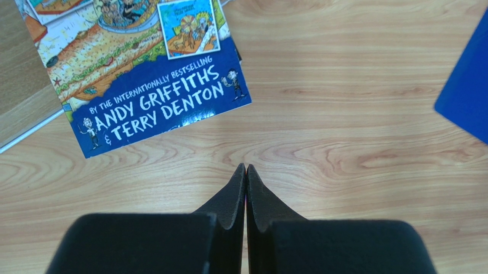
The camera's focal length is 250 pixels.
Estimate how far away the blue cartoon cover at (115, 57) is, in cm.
17.8
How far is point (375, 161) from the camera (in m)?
0.29
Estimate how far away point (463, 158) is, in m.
0.31
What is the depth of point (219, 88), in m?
0.18
